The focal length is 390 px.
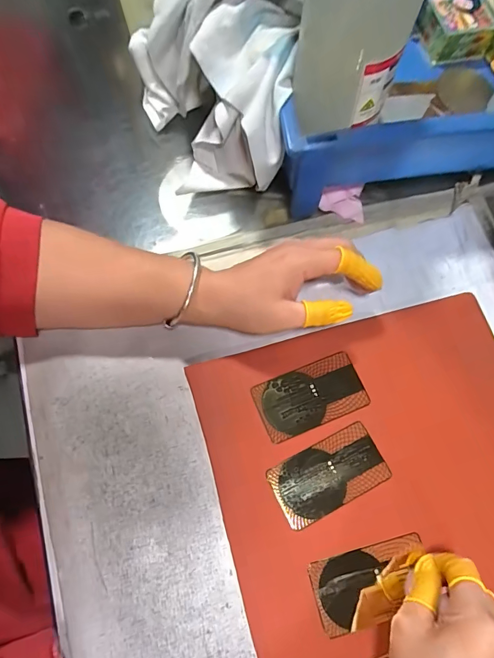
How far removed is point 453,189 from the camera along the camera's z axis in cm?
39.7

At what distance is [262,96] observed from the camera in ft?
1.009

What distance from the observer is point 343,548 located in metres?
0.259

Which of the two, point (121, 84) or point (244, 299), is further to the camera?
point (121, 84)

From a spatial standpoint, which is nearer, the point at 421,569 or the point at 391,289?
the point at 421,569

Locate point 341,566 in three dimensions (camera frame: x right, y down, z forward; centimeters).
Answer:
(6.7, 17.0, 25.5)

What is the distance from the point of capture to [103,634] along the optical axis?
0.783 ft

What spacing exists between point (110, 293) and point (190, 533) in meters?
0.185

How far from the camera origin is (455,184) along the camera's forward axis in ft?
1.306

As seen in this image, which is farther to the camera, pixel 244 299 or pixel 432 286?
pixel 432 286

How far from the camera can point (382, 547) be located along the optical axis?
261 millimetres

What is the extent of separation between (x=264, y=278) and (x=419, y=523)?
0.211 meters

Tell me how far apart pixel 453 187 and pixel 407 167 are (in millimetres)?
83

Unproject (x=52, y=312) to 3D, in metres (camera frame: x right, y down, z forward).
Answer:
(-0.150, -0.010, 0.307)

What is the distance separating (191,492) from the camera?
10.97 inches

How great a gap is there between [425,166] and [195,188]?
204 mm

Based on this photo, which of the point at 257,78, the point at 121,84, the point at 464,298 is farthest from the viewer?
the point at 121,84

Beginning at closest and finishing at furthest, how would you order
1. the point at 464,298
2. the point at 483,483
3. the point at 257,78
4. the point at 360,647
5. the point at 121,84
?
1. the point at 360,647
2. the point at 483,483
3. the point at 257,78
4. the point at 464,298
5. the point at 121,84

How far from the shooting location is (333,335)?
32.6cm

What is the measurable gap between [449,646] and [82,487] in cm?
25.4

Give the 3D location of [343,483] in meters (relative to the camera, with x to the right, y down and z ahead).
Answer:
(0.073, 0.118, 0.278)

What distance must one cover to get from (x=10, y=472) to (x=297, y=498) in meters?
0.311

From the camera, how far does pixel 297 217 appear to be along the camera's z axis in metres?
0.378
